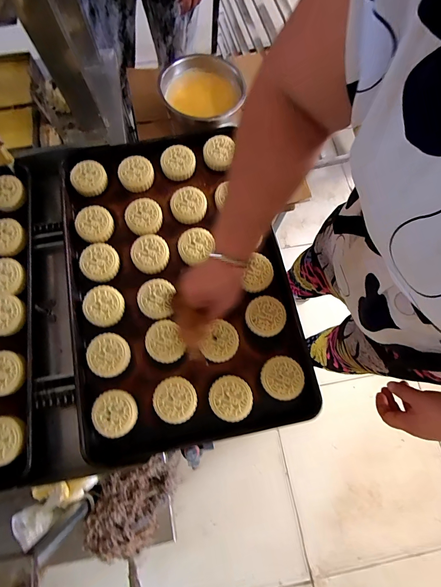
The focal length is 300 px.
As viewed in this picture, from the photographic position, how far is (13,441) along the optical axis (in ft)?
1.53

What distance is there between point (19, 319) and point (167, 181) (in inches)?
15.46

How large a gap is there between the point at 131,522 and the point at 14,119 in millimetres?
796

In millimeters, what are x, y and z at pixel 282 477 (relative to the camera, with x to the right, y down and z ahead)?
(228, 690, 1137)

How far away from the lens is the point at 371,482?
1.17m

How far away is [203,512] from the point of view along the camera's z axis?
3.548 feet

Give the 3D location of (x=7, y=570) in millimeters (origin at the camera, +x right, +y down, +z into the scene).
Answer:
(-205, 266, 280)

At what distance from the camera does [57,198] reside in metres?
0.71

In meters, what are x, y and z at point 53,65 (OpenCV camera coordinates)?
(-0.363, -0.496, 0.616)

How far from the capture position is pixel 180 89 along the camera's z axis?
82.9 centimetres

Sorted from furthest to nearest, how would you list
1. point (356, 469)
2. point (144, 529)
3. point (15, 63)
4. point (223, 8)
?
1. point (223, 8)
2. point (356, 469)
3. point (15, 63)
4. point (144, 529)

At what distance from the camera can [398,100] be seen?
195 mm

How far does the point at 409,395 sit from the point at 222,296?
1.021 feet

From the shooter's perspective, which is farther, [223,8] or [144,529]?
[223,8]

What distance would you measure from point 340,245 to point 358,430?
972mm

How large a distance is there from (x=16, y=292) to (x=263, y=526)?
1.14 meters

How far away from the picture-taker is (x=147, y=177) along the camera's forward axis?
59.6cm

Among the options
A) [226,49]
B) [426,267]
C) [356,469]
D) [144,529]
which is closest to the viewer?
[426,267]

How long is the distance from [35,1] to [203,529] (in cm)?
145.9

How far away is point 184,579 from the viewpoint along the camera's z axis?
1003mm

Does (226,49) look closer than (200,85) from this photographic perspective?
No

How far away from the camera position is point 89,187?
59.4 centimetres

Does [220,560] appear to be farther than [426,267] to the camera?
Yes
